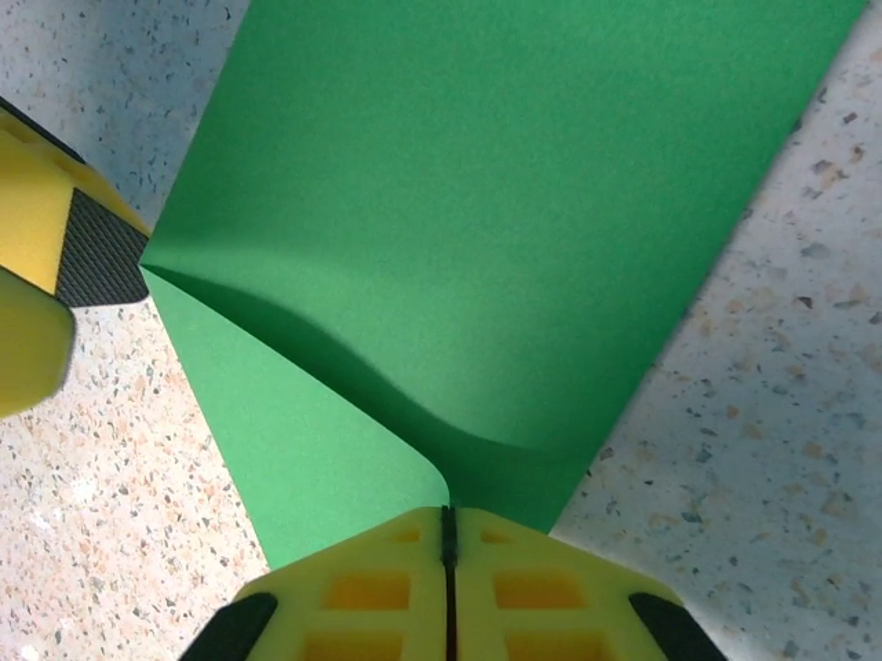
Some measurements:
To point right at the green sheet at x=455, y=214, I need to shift 0.1cm right and 4.7cm up.
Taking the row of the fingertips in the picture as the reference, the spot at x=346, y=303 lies above it.
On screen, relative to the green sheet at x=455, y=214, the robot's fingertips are lower.
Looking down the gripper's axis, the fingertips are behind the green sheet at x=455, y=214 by 3.7cm.
